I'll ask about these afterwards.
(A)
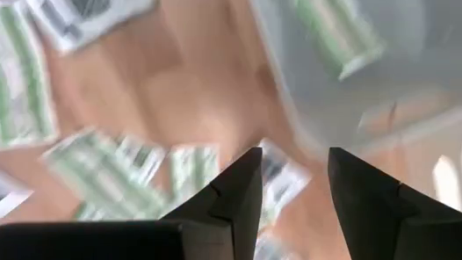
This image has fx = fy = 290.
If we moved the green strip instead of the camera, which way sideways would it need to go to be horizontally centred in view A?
right

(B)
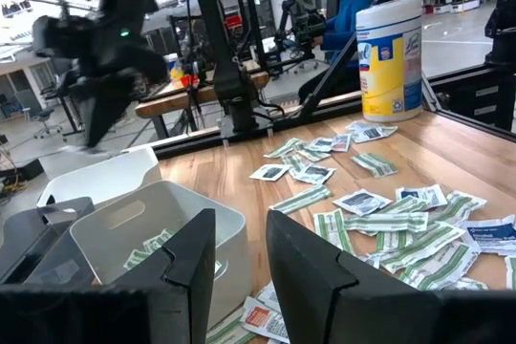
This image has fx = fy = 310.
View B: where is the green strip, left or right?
right

